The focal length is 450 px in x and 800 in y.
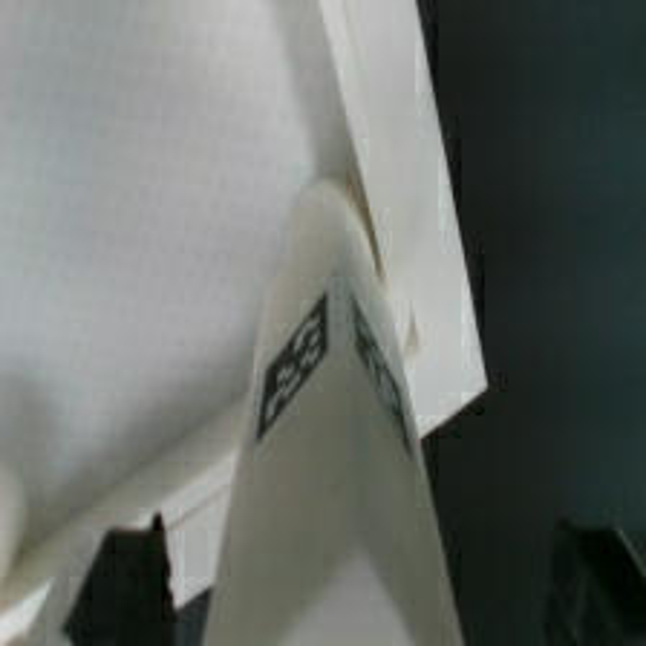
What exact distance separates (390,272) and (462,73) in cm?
5.5

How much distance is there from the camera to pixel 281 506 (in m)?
0.075

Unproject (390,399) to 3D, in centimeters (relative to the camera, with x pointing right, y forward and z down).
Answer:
(1.4, 10.4, 1.0)

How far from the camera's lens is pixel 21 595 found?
20.0cm

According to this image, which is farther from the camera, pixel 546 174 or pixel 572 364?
pixel 572 364

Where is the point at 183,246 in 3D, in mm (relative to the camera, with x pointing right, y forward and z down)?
(-58, 184, -16)

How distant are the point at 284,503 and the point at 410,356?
0.341ft

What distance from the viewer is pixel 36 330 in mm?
188

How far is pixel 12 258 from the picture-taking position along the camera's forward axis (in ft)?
0.595

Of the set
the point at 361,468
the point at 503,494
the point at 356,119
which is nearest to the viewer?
the point at 361,468

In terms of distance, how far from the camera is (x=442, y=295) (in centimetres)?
16.5

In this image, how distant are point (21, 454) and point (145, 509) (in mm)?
60

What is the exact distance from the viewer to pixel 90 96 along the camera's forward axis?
170 mm

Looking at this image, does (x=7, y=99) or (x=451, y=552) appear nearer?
(x=7, y=99)

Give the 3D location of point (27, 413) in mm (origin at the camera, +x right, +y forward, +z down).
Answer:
(-129, 196, 23)

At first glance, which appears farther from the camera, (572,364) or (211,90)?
(572,364)

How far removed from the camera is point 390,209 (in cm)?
15.7

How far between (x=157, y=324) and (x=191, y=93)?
2.22 inches

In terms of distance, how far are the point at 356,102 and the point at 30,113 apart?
0.400 ft

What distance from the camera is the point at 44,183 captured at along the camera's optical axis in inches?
6.92

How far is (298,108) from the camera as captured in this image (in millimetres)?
175

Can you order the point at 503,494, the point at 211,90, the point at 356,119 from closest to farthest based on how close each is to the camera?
1. the point at 356,119
2. the point at 211,90
3. the point at 503,494
